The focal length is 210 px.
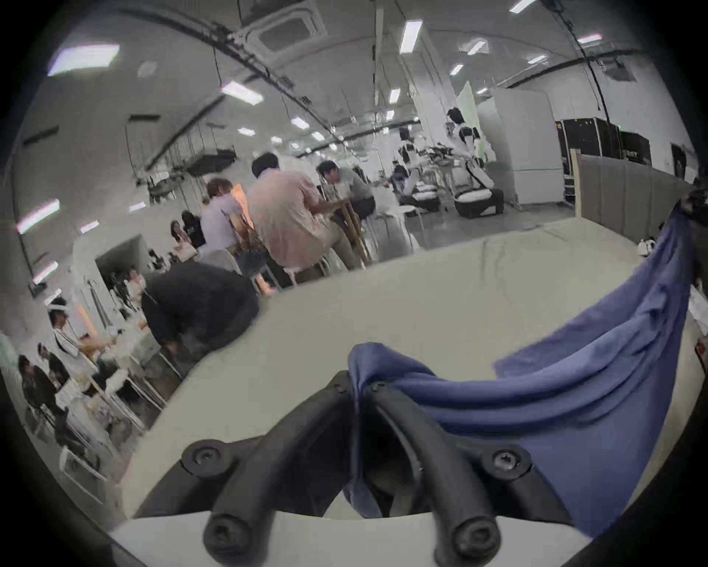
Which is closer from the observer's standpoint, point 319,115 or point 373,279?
point 373,279

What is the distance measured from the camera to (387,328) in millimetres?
536

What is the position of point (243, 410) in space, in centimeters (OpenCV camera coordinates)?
(-27.8, 31.6, 41.6)

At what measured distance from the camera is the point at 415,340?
1.524 feet

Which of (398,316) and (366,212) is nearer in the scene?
(398,316)

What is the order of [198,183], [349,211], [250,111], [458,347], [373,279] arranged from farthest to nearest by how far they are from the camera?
[198,183]
[250,111]
[349,211]
[373,279]
[458,347]

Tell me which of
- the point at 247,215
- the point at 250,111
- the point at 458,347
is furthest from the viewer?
the point at 250,111

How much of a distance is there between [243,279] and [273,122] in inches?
283.92

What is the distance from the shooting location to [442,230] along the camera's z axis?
2457 millimetres

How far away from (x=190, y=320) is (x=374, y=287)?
30.39 inches

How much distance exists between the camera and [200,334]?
683 mm

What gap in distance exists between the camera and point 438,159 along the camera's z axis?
9.147ft

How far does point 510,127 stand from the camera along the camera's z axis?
175.1 centimetres

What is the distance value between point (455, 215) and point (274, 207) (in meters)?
2.71

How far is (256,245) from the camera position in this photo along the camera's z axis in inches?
60.09

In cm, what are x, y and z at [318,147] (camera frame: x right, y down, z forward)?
(-130.5, -494.2, 648.2)

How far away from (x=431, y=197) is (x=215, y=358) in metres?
3.60

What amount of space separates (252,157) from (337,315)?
676.0 cm

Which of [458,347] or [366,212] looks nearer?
[458,347]

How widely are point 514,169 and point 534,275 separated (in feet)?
9.03

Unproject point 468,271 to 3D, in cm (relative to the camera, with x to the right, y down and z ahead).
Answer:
(37.9, -4.1, 63.2)

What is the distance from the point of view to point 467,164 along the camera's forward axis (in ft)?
7.44

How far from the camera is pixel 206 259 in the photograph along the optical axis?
3.802ft
